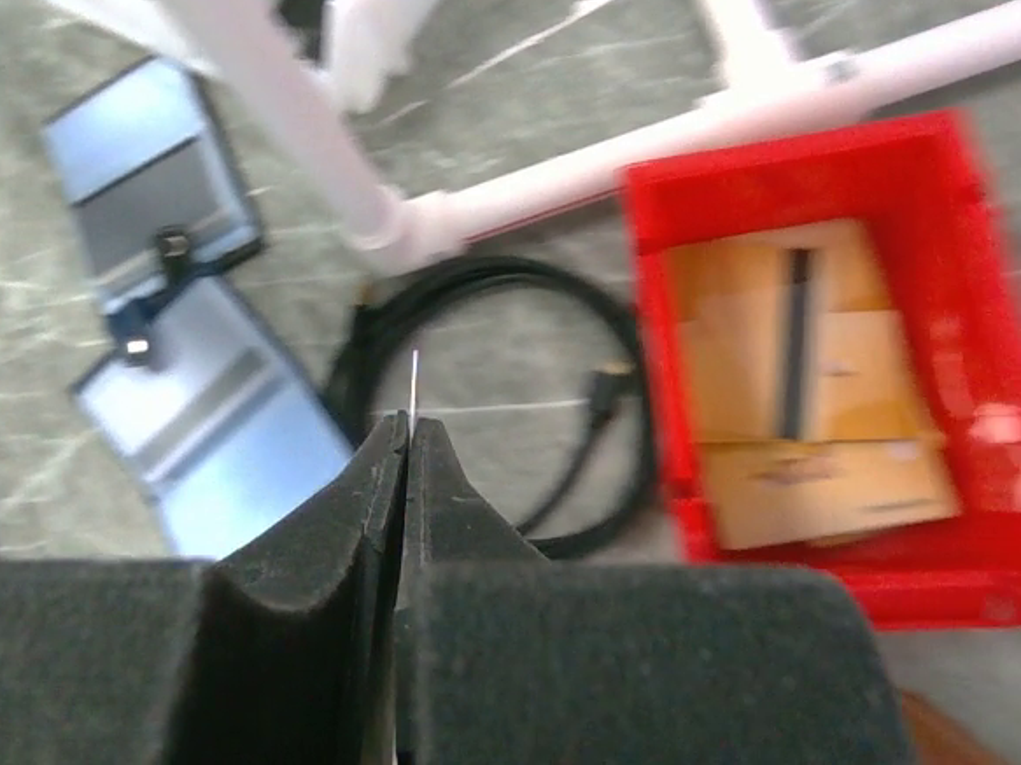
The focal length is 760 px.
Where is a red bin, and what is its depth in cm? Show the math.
Pixel: (964, 571)
Opposite edges: (814, 134), (899, 628)
Size in the image = sqrt((899 - 814)^2 + (628 - 134)^2) = 501 px
Actual size ≈ 18.1 cm
Depth = focal length * actual size / size in the image = 760 * 18.1 / 501 = 27.5 cm
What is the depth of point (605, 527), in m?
0.327
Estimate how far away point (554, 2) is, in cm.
41.0
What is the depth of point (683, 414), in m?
0.264
